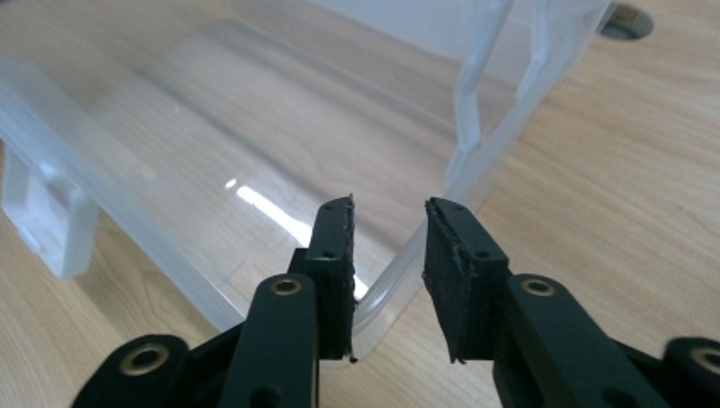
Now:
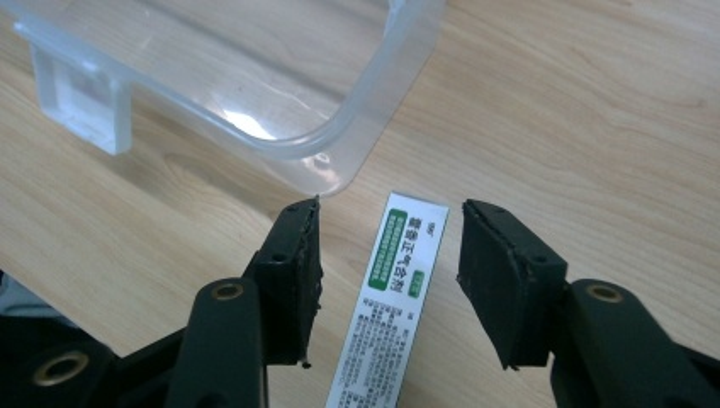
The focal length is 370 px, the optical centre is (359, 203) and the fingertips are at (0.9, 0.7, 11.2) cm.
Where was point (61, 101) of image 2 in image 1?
[33, 199]
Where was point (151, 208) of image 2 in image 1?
[106, 342]
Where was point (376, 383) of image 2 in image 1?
out of view
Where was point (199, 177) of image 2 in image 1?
[177, 309]
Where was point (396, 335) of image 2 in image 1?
out of view
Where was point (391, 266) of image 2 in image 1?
out of view
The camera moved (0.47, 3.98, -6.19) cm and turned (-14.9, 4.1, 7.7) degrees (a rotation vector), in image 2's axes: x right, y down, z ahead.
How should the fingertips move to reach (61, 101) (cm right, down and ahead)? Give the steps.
In image 1: (33, 199)
Lens distortion: small
Corrected for the turn = (33, 199) rotated by (14.9, -4.1, -7.7) degrees = (-30, 148)
Shift in x = -30 - 61 = -91 px
Pixels from centre = -30 - 359 = -389 px
Depth = (focal length * move right - pixels from centre * move ahead) / shift = (370 * 0.47 - (-389) * (-6.19)) / (-91) = (173.9 - 2407.91) / (-91) = -2234.01 / (-91) = 24.5 cm
Right of the camera ~ -19.9 cm
Down from the camera ~ -6.9 cm
Offset = (right, down, depth) - fingertips = (-19.9, -6.9, 24.5) - (0.9, 0.7, 11.2) = (-20.8, -7.6, 13.3) cm
Between the fingers? no
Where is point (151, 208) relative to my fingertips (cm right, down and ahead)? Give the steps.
In image 1: (106, 342)
Lens distortion: small
Corrected for the turn = (106, 342) rotated by (14.9, -4.1, -7.7) degrees = (100, 277)
Shift in y = 277 - 208 = 69 px
Pixels from centre = 277 - 203 = 74 px
Depth = (focal length * move down - pixels from centre * move ahead) / shift = (370 * 3.98 - 74 * (-6.19)) / 69 = (1472.6 - (-458.06)) / 69 = 1930.66 / 69 = 28.0 cm
Right of the camera = (x - centre x) * depth / focal length = (151 - 359) * 28.0 / 370 = -15.7 cm
Down from the camera = (y - centre y) * depth / focal length = (208 - 203) * 28.0 / 370 = 0.4 cm
Offset = (right, down, depth) - fingertips = (-15.7, 0.4, 28.0) - (0.9, 0.7, 11.2) = (-16.6, -0.3, 16.8) cm
Between the fingers? no
